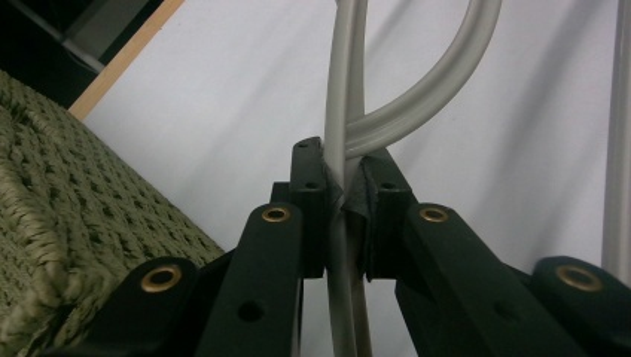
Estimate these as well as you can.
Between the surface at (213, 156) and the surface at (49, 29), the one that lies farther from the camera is the surface at (49, 29).
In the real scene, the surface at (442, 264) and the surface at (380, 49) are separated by 0.194 metres, point to point.
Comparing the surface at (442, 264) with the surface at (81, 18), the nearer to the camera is the surface at (442, 264).
